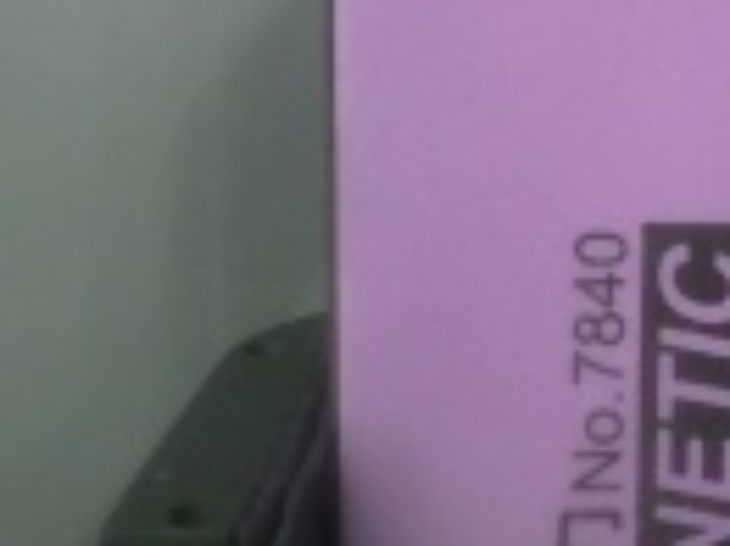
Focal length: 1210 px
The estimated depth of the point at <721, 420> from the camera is 7.3 cm.
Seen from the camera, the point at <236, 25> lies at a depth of 23.3 cm.
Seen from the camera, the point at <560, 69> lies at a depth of 7.7 cm.
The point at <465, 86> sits 7.8 cm from the camera.
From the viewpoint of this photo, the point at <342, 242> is 7.8 cm away.
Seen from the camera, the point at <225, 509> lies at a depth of 6.9 cm.
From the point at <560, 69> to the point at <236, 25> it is 16.3 cm.
